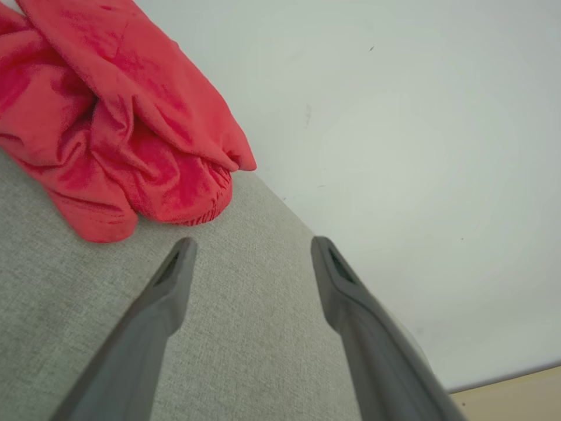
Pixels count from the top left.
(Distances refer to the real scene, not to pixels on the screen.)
Query: The spot at [353, 88] to the spot at [22, 79], how far? Round it. Say it as you would aloud.
Result: Twenty-two inches.
Query: Quick one: the spot at [22, 79] nearer the lens than the spot at [352, 145]? Yes or no?
Result: Yes.
Query: whats closer to the camera the spot at [353, 88] or the spot at [52, 68]
Result: The spot at [52, 68].
Query: Please verify whether the lens is less than 12 inches from the red garment at [106, 128]. Yes or no?
Result: Yes.
Query: how far the spot at [123, 117] from the spot at [466, 78]
Round it. Say it as you would aloud.
Result: Twenty-six inches.
